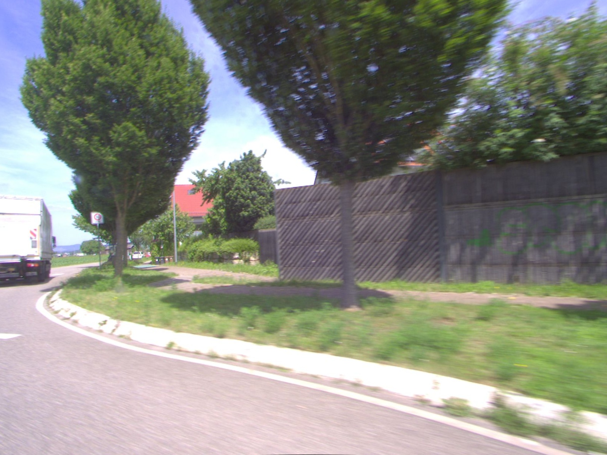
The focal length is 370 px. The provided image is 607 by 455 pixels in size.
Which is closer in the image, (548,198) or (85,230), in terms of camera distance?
(548,198)

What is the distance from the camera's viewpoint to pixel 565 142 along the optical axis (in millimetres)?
8354

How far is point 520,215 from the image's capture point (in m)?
8.91

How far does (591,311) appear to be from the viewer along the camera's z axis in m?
6.00

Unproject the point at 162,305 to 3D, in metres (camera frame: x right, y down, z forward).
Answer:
(-2.91, 1.55, 7.73)

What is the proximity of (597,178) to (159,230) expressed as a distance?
4342cm

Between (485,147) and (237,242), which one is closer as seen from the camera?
(485,147)

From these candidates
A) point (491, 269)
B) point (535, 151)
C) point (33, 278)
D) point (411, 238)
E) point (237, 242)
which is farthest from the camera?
point (237, 242)

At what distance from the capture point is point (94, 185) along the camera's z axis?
10.7m

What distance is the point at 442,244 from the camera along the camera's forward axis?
9690 mm

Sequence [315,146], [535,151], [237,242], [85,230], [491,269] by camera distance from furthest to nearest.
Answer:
[85,230]
[237,242]
[491,269]
[535,151]
[315,146]

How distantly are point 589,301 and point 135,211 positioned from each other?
1138 cm

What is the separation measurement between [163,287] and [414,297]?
8.04 metres

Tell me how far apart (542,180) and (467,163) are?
5.50ft

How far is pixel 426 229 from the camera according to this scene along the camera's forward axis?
989 cm

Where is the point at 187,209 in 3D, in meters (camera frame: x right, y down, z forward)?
(-17.05, -2.48, 55.17)

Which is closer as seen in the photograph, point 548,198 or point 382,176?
point 382,176

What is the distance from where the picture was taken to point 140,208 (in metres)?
11.4

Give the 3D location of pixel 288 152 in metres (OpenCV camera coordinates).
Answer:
(-0.26, -1.24, 6.41)

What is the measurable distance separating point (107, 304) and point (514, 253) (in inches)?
368

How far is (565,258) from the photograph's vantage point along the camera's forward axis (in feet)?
27.9

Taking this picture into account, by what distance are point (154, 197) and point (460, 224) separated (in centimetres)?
859

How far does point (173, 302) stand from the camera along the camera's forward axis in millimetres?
8016
